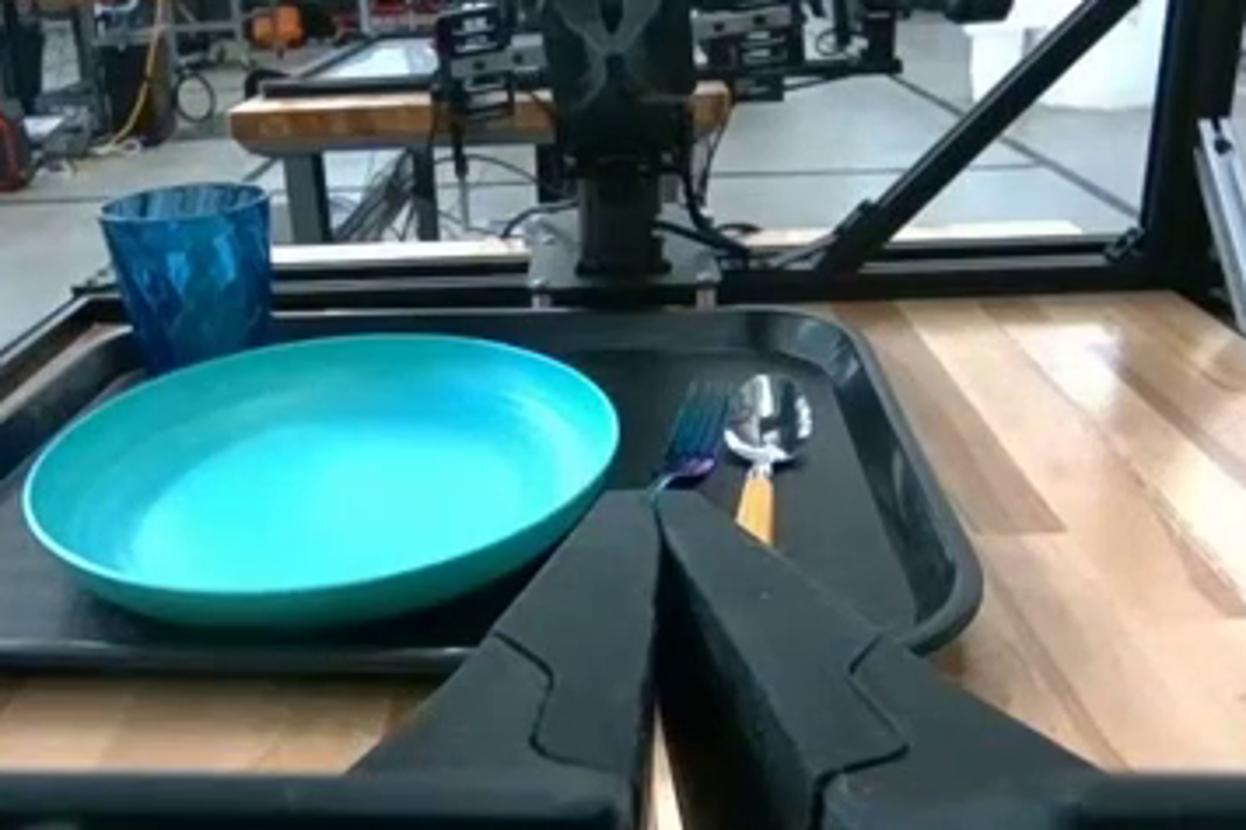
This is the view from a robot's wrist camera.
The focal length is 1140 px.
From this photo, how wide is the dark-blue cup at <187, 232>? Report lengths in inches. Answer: 3.0
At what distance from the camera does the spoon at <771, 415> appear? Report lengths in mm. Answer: 590
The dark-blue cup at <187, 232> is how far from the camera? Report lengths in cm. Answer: 57.3
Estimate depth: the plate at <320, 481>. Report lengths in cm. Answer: 53.6
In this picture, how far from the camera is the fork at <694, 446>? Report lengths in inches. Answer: 22.1
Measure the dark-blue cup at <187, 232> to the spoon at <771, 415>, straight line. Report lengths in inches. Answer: 12.3
